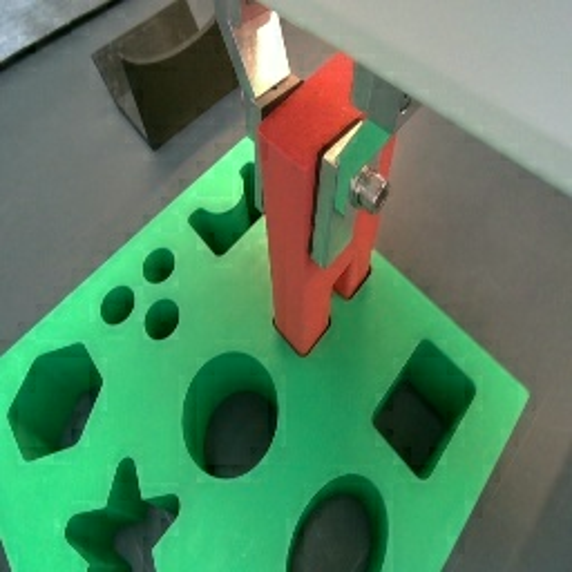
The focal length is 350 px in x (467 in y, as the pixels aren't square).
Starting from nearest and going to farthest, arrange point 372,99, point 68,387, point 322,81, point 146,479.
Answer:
point 372,99, point 322,81, point 146,479, point 68,387

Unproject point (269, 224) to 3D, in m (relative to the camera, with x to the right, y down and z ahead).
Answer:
(-0.004, -0.020, 0.147)

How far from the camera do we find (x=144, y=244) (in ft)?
0.781

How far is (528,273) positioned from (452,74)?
256mm

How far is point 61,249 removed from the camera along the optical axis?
1.006ft

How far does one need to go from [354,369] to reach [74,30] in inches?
19.54

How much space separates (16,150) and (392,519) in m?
0.431

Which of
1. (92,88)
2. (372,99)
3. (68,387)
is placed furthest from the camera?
(92,88)

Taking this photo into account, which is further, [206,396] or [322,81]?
[206,396]

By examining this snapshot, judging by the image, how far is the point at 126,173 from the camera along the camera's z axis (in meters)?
0.340

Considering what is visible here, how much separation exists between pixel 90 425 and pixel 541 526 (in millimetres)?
258

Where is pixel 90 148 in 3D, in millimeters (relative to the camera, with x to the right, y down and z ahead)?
(-195, -108, 358)

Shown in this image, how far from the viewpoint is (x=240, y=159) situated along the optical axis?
26.5cm

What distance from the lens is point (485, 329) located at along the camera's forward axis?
249mm

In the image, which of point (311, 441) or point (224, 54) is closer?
point (311, 441)

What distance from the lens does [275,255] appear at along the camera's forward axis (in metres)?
0.158

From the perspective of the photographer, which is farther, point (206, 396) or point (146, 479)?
point (206, 396)

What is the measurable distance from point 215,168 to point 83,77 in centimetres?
26.5

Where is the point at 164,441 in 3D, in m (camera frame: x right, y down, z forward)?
(-0.061, 0.061, 0.184)

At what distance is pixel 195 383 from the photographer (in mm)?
201

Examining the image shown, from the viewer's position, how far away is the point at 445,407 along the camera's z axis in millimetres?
214

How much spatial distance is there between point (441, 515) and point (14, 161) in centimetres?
43.8

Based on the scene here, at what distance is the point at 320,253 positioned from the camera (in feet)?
0.444
